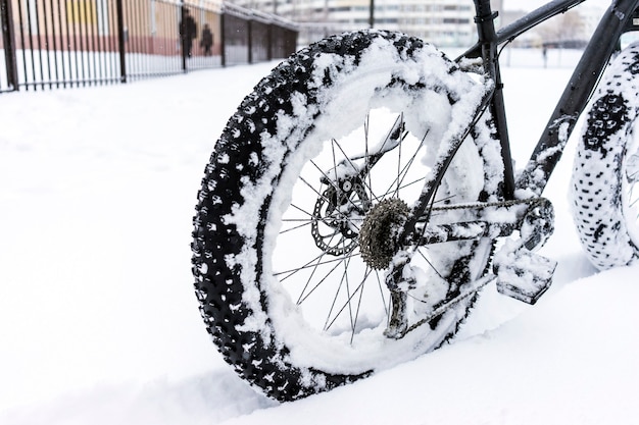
From the viewpoint of this photo, the bicycle pedal is 1.46 m away.
The span of the bicycle pedal from edge to edge is 0.10 m.
